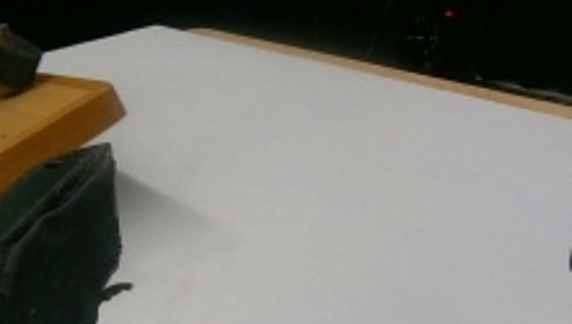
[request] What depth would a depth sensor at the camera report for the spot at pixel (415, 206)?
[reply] 35.0cm from the camera.
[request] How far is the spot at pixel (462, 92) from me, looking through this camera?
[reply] 54.6cm, roughly.
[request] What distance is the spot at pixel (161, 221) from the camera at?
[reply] It's roughly 33.7cm from the lens.
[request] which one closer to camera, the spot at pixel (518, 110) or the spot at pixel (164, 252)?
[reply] The spot at pixel (164, 252), I think.
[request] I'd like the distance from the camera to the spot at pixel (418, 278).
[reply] 28.8cm or so.
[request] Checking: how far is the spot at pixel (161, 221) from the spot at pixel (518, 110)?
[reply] Estimated: 32.9cm.
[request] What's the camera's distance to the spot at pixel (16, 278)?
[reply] Somewhere near 6.7cm.
